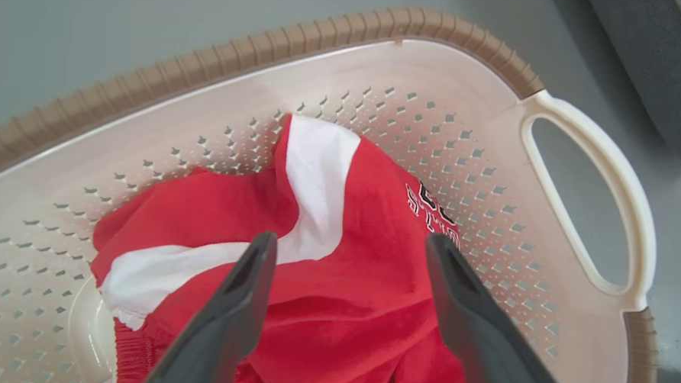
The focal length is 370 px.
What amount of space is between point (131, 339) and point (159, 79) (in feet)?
0.441

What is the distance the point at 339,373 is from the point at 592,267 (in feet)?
0.464

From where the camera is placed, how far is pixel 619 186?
0.531 ft

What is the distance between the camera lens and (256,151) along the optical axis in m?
0.212

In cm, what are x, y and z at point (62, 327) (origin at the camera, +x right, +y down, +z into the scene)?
(-16.1, 7.9, 20.6)

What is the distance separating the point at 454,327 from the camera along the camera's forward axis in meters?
0.085

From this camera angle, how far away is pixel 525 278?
0.223 meters

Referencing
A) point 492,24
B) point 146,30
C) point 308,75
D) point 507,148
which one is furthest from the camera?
point 492,24

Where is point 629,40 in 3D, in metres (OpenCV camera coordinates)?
(0.271, -0.142, 0.342)

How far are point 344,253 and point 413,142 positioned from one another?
0.299 ft

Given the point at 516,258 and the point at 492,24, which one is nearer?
the point at 516,258

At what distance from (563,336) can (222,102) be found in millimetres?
223

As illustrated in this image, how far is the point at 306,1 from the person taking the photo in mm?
332

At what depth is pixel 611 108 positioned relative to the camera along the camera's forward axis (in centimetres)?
40.7

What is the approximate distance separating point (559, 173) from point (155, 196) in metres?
0.371

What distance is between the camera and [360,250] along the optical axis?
0.637 ft

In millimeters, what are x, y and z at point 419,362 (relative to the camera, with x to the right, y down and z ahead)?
(45, 97, 199)

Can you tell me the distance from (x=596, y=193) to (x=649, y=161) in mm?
92

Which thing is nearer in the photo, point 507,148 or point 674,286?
point 507,148

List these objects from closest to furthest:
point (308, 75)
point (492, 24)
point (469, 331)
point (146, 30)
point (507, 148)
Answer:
point (469, 331)
point (308, 75)
point (507, 148)
point (146, 30)
point (492, 24)

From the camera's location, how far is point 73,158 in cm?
13.4

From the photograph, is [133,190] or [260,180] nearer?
[133,190]

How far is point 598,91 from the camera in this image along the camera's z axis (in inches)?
16.00
